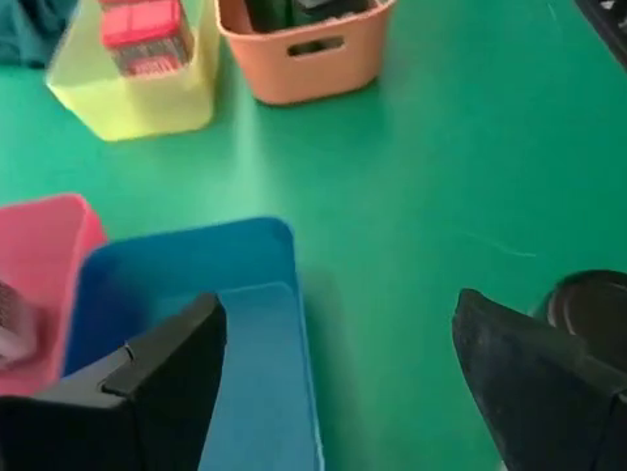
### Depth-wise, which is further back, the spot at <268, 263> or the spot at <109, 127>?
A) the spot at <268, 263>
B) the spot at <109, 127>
B) the spot at <109, 127>

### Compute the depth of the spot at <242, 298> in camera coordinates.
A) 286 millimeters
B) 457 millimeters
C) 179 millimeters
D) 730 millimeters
A) 286 millimeters

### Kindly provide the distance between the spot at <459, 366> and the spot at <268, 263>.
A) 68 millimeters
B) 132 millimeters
B) 132 millimeters

